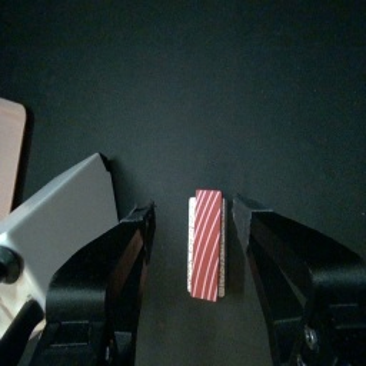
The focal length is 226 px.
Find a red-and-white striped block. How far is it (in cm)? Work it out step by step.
Position in the image: (210, 243)
Opposite edges: (195, 244), (219, 246)
Span in the image = sqrt((219 - 195)**2 + (246 - 244)**2) = 24 px
Physical span ~ 2.0 cm
Depth = focal length * physical span / span in the image = 226 * 2.0 / 24 = 18.8 cm
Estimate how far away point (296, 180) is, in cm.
19.8
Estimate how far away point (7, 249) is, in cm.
14.4
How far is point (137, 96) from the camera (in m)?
0.268
